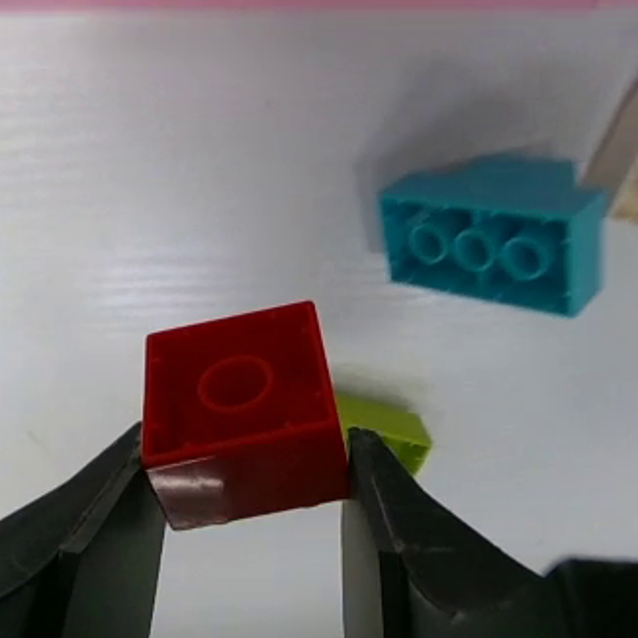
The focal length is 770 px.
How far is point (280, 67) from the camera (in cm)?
22.8
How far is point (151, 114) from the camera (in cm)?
23.1
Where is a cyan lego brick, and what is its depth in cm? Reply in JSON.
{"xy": [498, 227], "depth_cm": 22.1}
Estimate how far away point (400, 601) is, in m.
0.07
